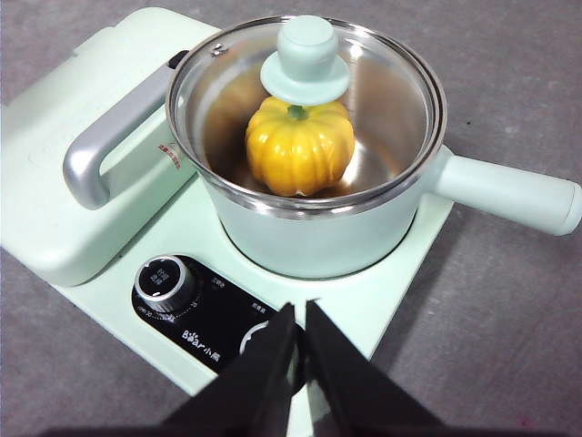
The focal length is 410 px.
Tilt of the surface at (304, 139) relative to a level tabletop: 17°
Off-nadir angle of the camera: 32°
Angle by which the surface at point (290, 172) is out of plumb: 25°
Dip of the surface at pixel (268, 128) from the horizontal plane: 15°
